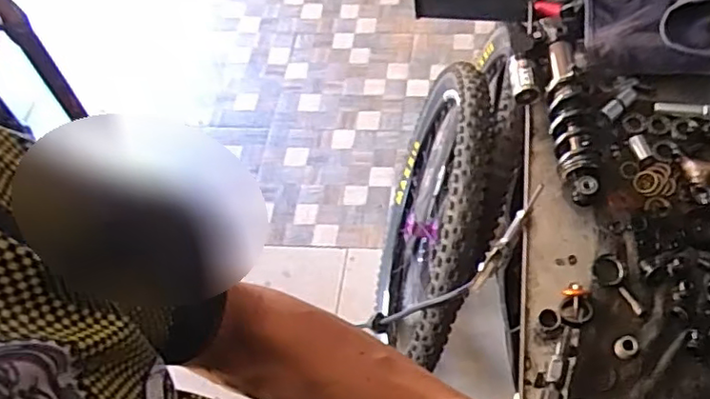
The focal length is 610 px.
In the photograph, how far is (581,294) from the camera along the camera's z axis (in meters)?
0.591

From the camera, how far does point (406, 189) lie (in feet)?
5.109

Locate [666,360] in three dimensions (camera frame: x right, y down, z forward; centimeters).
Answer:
(30.5, 15.7, 54.7)

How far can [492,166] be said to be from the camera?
3.240 feet

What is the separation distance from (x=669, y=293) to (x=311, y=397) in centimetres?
38.1

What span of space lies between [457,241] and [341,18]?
1360mm

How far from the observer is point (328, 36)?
2090 mm

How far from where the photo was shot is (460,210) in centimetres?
95.6

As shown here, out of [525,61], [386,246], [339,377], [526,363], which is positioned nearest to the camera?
[339,377]

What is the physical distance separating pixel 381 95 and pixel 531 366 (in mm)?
1422

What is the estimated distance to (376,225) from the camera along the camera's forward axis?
1.674m

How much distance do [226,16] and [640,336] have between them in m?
1.948

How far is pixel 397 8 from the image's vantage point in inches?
82.03

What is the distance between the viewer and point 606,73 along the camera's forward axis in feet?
2.381

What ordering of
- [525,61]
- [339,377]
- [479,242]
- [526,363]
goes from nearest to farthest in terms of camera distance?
[339,377], [526,363], [525,61], [479,242]

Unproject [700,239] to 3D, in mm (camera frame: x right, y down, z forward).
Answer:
(372, 41, 603)

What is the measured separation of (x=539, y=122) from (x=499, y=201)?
0.279 metres

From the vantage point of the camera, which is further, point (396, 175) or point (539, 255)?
point (396, 175)

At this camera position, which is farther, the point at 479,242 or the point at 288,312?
the point at 479,242

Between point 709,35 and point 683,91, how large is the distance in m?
0.073

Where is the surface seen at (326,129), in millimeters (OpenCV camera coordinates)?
(-71, -202, 1890)

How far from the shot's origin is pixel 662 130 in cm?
68.8

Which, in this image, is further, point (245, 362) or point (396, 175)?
point (396, 175)
